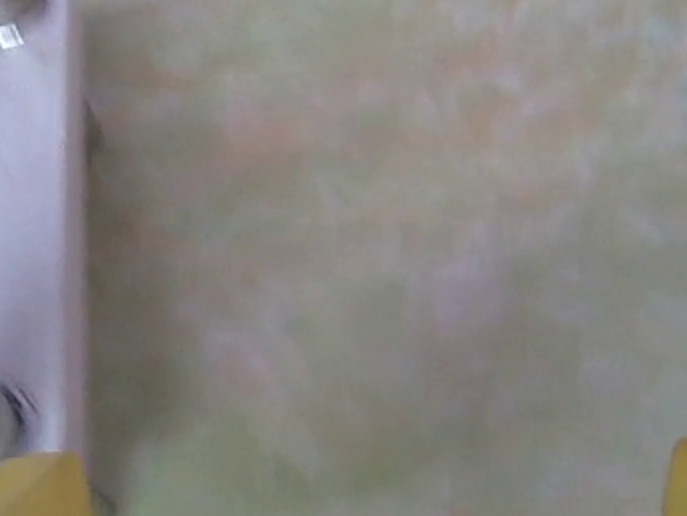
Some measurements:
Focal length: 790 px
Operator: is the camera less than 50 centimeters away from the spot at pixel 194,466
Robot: yes
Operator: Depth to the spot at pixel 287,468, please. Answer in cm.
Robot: ~23.8 centimeters
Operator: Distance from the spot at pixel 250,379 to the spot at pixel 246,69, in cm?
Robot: ~14.6 centimeters
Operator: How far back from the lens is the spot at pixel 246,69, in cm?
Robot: ~33.7 centimeters
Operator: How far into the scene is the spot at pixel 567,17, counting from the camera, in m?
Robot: ~0.337 meters
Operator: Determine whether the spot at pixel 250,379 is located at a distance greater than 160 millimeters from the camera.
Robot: yes
